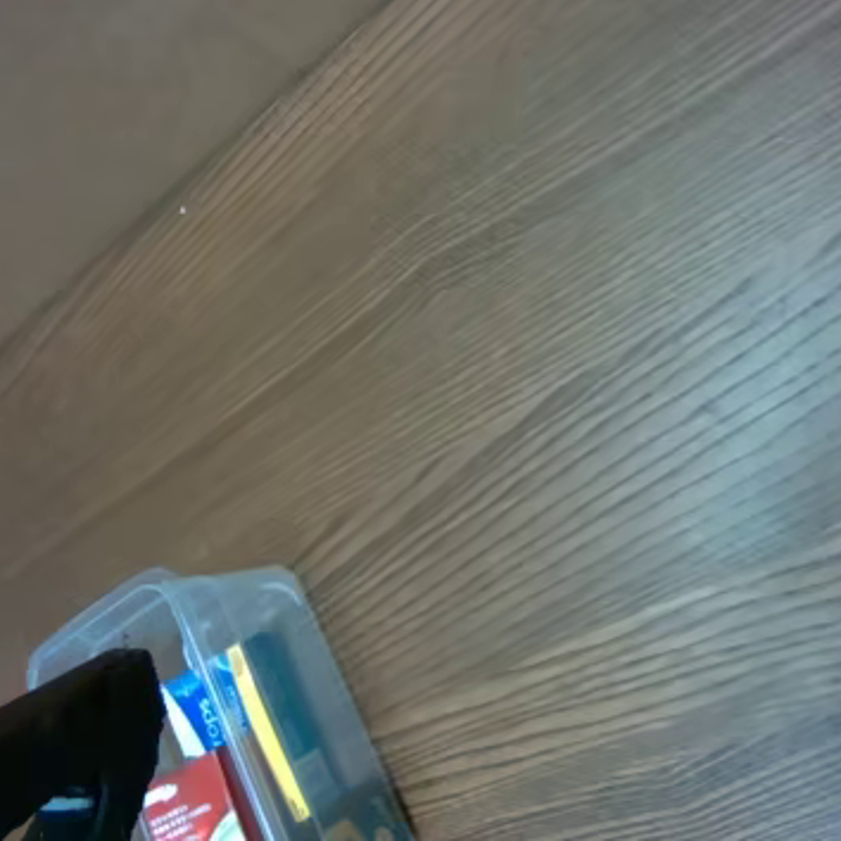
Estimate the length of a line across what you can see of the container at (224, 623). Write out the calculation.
True size ≈ 19.4 cm
Edge pixels: (107, 595), (394, 791)
Size in the image = √((394 - 107)² + (791 - 595)²) = 348 px
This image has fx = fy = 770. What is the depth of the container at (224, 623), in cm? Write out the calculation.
Distance = focal length × true size / size in the image = 770 × 19.4 / 348 = 42.9 cm
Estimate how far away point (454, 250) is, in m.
0.430
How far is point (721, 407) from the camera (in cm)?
36.7
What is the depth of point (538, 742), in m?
0.405
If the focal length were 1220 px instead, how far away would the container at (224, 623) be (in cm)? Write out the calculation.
Distance = focal length × true size / size in the image = 1220 × 19.4 / 348 = 68.0 cm
